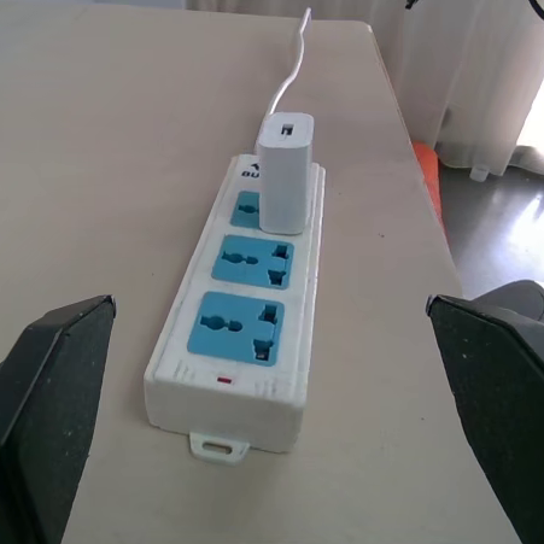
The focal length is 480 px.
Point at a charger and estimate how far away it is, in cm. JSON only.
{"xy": [286, 169], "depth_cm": 20.6}
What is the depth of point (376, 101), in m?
0.435
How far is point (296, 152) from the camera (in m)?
0.201
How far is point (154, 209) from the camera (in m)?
0.290
